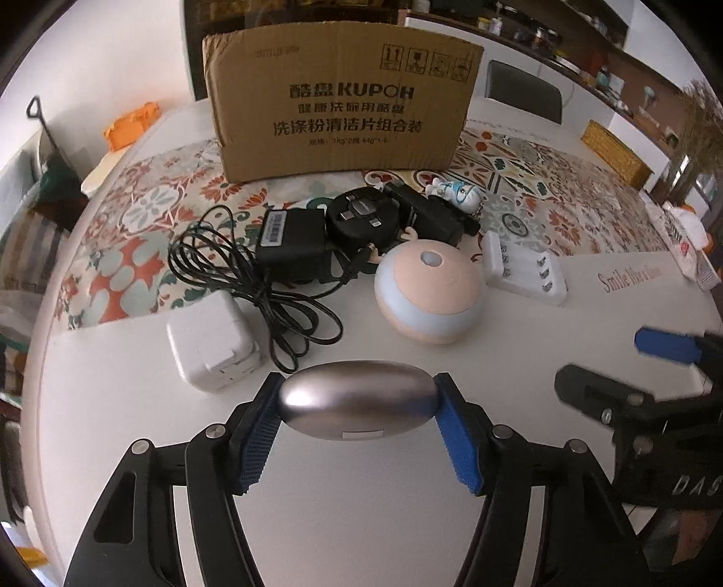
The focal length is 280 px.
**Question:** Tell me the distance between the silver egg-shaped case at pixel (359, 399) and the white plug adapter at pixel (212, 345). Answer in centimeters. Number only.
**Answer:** 8.2

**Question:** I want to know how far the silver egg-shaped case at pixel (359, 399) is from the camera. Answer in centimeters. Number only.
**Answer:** 9.0

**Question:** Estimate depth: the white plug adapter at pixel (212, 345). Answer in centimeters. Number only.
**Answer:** 12.5

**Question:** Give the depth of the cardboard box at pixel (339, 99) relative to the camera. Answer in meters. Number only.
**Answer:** 0.177

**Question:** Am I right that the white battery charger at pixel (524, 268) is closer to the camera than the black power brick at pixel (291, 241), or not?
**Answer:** No

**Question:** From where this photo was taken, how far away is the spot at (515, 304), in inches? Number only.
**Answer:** 7.4

